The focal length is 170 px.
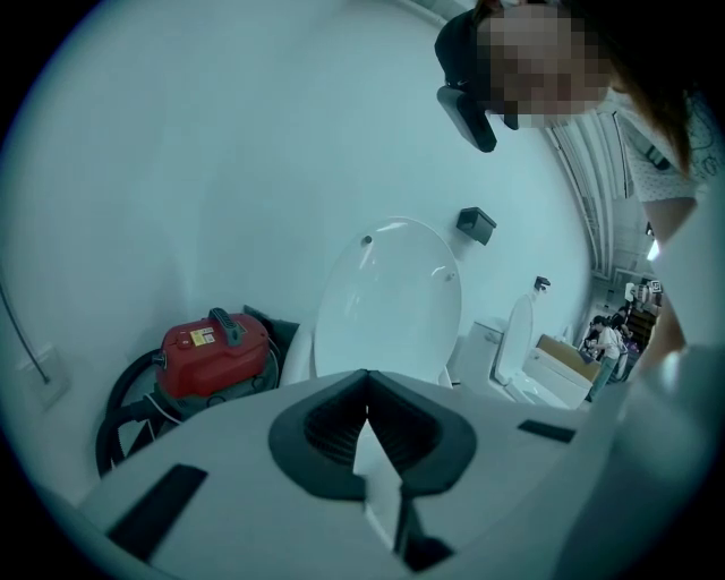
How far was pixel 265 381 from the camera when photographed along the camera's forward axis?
0.37 m

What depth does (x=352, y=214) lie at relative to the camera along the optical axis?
2.066 feet

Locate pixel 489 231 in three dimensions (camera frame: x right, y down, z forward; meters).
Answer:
(0.614, -0.281, 0.708)

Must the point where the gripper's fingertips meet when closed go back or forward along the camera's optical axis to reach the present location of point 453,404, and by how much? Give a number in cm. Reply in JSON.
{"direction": "back", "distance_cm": 4.9}

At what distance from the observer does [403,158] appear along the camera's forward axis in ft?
2.02

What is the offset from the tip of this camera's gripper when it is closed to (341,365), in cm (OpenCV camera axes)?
(-5.5, 10.2, 21.9)

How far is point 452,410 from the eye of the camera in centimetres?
5.7

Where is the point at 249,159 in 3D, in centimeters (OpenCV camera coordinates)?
(-42.3, -48.0, 47.1)

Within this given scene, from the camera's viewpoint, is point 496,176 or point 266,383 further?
point 496,176

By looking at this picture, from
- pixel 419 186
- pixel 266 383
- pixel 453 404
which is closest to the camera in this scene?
pixel 453 404

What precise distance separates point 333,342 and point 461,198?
0.88 m

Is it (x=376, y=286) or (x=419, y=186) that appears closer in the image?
(x=376, y=286)

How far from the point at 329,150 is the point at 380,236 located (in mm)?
490

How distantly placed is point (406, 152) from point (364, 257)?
0.62m

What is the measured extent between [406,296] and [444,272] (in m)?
0.13

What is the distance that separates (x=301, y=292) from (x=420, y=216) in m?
0.60

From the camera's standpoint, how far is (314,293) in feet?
2.16

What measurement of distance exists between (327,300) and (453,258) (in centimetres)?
34.1

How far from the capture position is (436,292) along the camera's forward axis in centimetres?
42.0

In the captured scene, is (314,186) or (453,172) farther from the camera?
(453,172)

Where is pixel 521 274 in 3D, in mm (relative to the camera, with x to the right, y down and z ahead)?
(1185, -108, 1025)

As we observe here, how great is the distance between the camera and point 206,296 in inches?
21.22

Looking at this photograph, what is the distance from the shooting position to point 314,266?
63.8 centimetres

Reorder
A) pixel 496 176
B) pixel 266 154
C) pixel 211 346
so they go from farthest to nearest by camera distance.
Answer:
pixel 496 176 → pixel 266 154 → pixel 211 346

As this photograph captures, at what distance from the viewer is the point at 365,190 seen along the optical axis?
0.62 m

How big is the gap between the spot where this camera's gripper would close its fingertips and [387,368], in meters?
0.30

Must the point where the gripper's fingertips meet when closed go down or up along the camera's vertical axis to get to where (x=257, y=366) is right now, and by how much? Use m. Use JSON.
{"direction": "down", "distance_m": 0.138}
